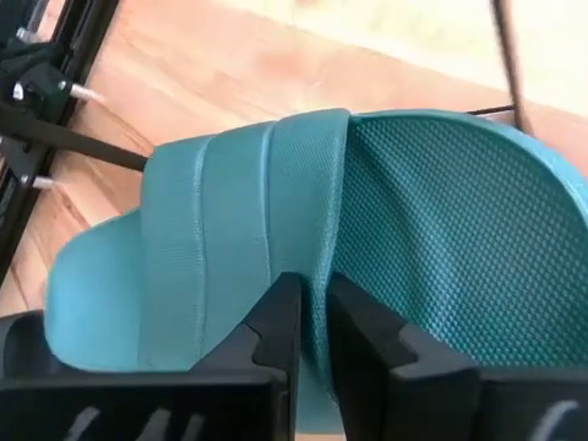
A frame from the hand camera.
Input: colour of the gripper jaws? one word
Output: Black
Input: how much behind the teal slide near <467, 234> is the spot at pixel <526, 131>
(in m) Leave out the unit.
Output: 0.076
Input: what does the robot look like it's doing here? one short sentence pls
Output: It seems to be gripping a piece of footwear by its strap.
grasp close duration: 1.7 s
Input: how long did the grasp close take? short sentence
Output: The grasp close took 1.7 s.
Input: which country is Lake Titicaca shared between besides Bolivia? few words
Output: Peru
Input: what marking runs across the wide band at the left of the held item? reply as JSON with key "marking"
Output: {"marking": "raised seam lines"}
